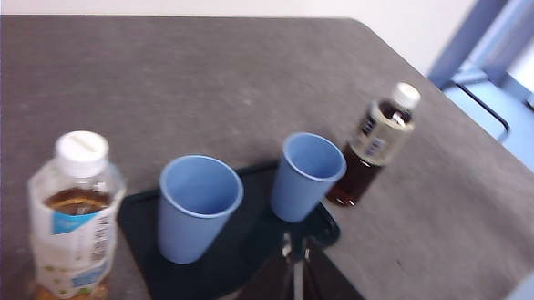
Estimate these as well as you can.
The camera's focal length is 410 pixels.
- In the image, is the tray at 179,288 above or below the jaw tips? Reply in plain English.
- The tray at 179,288 appears below the jaw tips in the image.
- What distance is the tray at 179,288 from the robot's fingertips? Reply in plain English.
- The tray at 179,288 is located 14.9 in from the end effector's fingertips.
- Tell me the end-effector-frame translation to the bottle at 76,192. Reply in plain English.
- Measured from the fingertips in the tool frame, the bottle at 76,192 lies 6.3 in to the left, 2.3 in down and 6.4 in forward.
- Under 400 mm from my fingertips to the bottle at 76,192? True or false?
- true
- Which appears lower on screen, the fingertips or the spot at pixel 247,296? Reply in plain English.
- In the picture, the spot at pixel 247,296 appears lower than the fingertips.
